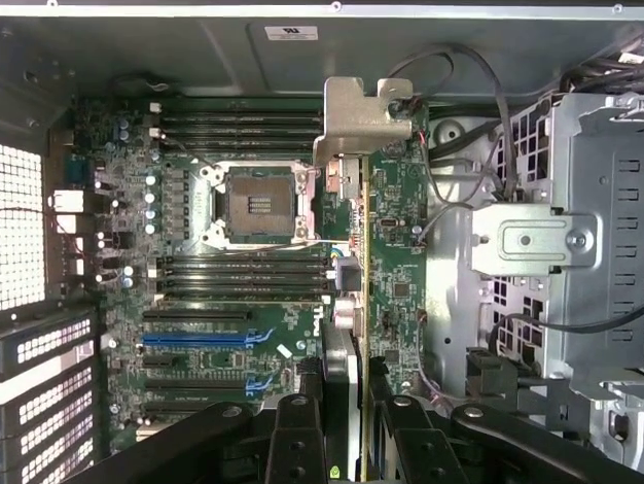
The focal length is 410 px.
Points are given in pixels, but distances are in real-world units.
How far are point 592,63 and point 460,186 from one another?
131 millimetres

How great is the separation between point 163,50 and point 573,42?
0.833 feet

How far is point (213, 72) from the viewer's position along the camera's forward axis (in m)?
0.305

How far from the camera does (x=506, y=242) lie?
0.888 ft

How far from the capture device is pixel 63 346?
30.4 centimetres

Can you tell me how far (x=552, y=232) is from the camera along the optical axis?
271 mm

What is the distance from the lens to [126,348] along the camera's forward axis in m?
0.353

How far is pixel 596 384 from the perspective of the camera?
24.4cm

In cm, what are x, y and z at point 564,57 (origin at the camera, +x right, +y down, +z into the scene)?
(15.8, -12.0, 26.4)

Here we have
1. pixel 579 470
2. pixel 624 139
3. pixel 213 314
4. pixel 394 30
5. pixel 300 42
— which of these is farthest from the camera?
pixel 213 314

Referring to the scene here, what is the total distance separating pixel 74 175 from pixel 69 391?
17.6cm

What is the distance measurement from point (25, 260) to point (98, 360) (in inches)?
4.35

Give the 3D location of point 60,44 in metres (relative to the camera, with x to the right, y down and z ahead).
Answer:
(-0.164, -0.123, 0.252)

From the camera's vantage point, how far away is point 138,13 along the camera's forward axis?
0.199 metres

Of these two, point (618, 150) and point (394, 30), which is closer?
point (394, 30)

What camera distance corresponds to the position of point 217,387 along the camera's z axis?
352 millimetres

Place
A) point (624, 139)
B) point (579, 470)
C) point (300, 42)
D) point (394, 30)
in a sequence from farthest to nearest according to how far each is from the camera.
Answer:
point (624, 139) > point (300, 42) > point (394, 30) > point (579, 470)

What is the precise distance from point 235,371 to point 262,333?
42 millimetres

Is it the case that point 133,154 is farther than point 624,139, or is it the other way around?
point 133,154

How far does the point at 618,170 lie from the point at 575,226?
4.8 centimetres

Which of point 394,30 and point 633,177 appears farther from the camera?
point 633,177

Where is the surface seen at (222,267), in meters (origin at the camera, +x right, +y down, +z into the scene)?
(-0.085, 0.022, 0.348)

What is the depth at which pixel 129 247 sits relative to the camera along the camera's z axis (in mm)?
350
